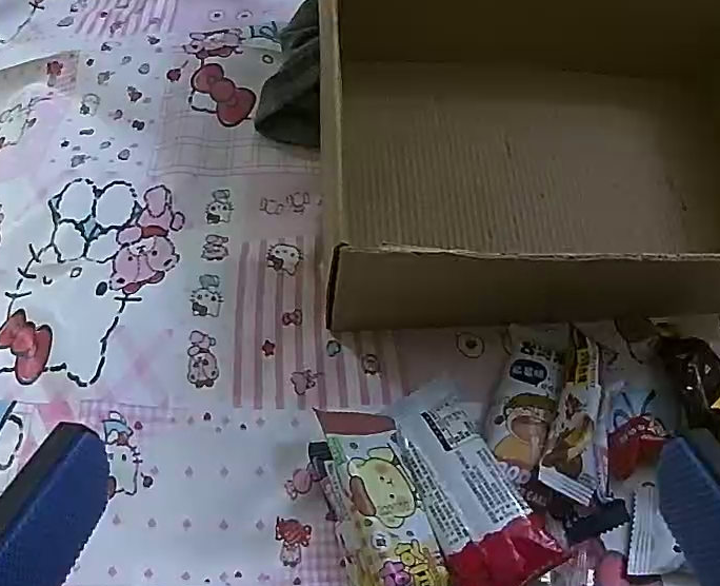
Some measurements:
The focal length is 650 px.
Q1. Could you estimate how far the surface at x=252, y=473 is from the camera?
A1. 26.8 cm

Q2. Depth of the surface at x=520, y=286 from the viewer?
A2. 26.8 cm

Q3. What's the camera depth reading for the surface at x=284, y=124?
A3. 39.1 cm

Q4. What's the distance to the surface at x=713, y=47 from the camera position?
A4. 37.0 cm

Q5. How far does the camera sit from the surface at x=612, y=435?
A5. 28.6 cm

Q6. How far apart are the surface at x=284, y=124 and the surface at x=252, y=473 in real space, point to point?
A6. 21.9 cm

